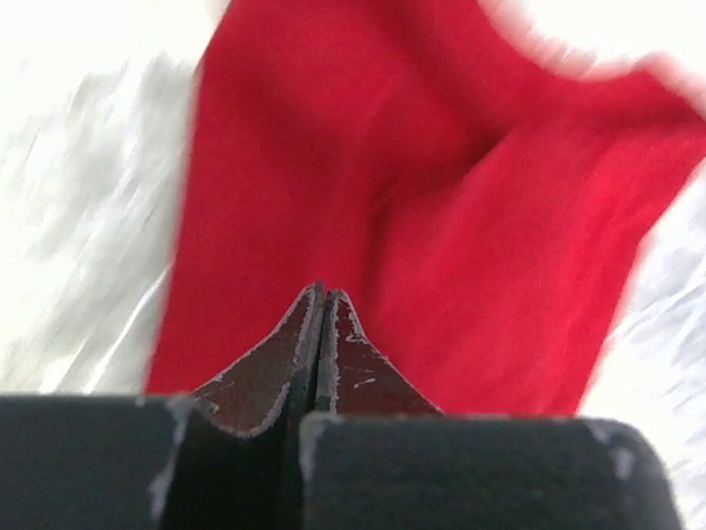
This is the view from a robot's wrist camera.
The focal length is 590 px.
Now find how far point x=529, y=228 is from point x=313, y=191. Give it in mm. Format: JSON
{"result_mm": 111}
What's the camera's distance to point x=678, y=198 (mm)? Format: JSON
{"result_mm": 328}
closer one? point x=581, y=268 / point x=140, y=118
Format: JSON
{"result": "point x=140, y=118"}
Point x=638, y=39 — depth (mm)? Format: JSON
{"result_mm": 278}
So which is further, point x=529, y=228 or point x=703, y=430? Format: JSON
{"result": "point x=703, y=430"}
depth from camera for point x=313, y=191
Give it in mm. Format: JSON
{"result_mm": 221}
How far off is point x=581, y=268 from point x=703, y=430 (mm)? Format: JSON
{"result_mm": 209}
